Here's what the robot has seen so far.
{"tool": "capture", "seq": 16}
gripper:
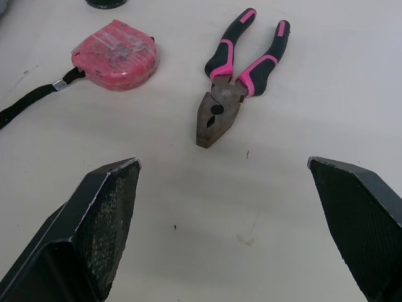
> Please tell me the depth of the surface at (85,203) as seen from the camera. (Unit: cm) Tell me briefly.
Around 6.2cm.
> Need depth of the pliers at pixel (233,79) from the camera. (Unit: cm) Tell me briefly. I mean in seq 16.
About 20.5cm.
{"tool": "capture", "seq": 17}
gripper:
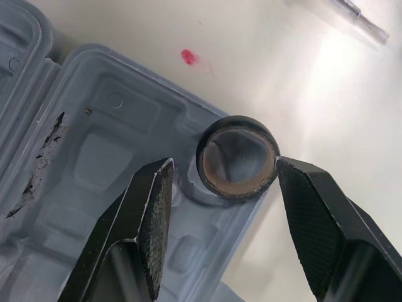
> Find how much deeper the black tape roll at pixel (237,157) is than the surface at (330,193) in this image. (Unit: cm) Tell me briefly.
Roughly 4.4cm farther from the camera.
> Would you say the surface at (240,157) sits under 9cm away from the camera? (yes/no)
No.
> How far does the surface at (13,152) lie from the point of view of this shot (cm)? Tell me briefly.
Depth: 10.5cm.
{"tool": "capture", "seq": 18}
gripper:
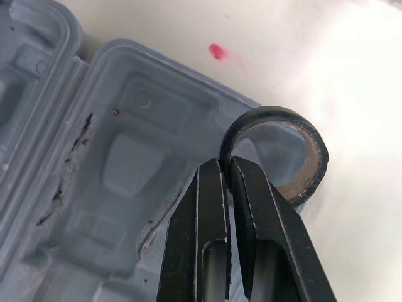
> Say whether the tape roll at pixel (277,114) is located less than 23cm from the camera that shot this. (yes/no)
Yes.
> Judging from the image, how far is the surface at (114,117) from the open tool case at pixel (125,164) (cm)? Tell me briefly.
About 2.4cm apart.
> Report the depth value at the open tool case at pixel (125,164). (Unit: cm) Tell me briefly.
About 12.2cm from the camera.
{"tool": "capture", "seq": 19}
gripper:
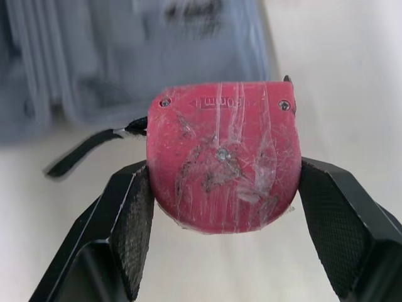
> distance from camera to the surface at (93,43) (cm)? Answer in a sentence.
The depth is 13.8cm.
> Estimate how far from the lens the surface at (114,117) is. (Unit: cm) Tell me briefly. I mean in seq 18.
12.0cm from the camera.
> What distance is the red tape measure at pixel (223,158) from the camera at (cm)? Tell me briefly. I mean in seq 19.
About 8.6cm.
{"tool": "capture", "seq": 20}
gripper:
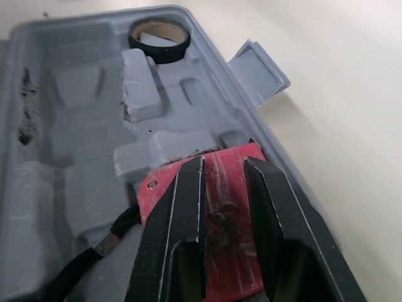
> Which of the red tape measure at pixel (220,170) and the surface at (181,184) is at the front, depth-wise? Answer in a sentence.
It's the surface at (181,184).
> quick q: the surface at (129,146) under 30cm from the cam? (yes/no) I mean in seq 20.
Yes.
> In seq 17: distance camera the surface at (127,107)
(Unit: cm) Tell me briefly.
Close to 11.8cm.
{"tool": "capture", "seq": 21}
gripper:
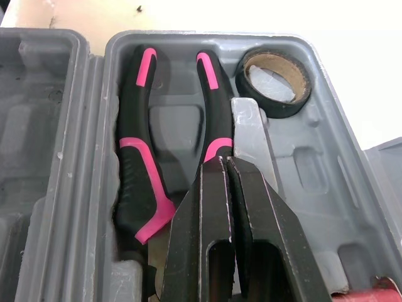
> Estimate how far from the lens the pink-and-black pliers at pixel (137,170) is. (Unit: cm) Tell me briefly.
About 9.6cm.
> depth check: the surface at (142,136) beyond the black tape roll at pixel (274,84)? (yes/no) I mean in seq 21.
No.
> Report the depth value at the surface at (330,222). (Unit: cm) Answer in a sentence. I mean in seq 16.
That's 8.5cm.
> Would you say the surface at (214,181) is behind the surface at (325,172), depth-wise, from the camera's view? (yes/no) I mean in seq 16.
Yes.
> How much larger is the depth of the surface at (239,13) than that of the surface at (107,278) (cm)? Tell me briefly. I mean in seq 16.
19.0cm farther.
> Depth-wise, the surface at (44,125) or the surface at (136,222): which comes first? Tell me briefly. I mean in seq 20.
The surface at (136,222).
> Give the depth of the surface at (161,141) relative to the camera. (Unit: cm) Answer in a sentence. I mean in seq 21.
Its depth is about 11.4cm.
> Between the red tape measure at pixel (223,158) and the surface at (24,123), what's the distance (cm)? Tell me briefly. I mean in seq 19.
Somewhere around 11.5cm.
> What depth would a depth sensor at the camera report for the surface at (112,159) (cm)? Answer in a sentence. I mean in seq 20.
I'd say 12.3cm.
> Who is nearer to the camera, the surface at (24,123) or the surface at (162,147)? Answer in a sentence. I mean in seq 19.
The surface at (162,147) is nearer.
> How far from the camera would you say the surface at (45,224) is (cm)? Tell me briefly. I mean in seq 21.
Estimated at 7.9cm.
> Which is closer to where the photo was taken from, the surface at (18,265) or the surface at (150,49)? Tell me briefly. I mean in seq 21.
Looks like the surface at (18,265).
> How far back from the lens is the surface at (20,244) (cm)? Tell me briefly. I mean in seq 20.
Maybe 8.7cm.
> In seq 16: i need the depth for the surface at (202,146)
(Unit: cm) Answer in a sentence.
It's 16.9cm away.
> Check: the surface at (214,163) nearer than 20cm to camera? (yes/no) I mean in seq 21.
Yes.
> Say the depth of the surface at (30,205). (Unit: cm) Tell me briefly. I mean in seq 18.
11.1cm or so.
